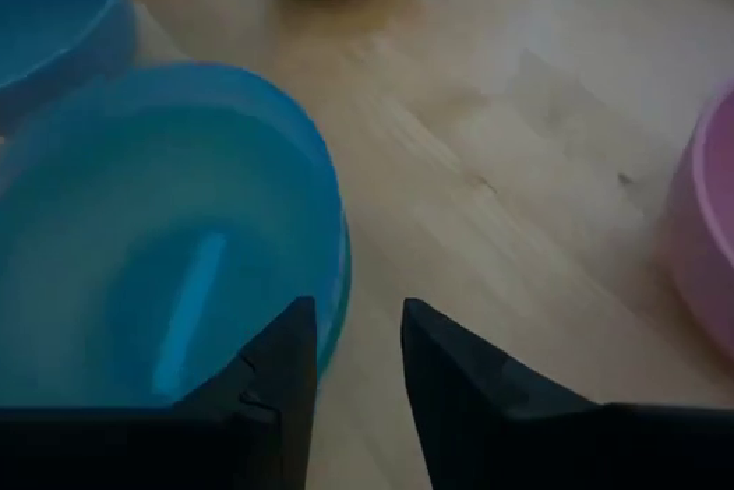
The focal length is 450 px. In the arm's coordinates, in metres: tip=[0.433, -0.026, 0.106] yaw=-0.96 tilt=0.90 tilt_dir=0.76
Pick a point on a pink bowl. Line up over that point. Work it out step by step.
Pink bowl: pixel (722, 271)
Where the gripper would land: (380, 402)
Offset right in the picture ~ 0.114 m
Offset up in the picture ~ 0.025 m
Picture right, in the arm's axes = (cos(yaw), sin(yaw)) = (cos(-0.96), sin(-0.96)) = (0.574, -0.819)
Picture up, in the arm's axes = (-sin(yaw), cos(yaw)) = (0.819, 0.574)
Move = offset right * picture right + offset up * picture up = 0.114 * (0.574, -0.819) + 0.025 * (0.819, 0.574) = (0.086, -0.079) m
Goal = tip + move = (0.433, -0.026) + (0.086, -0.079) = (0.519, -0.105) m
Length of the move = sqrt(0.086**2 + (-0.079)**2) = 0.117 m
Lined up before the move (within 0.02 m)? 0.117 >= 0.02, so no
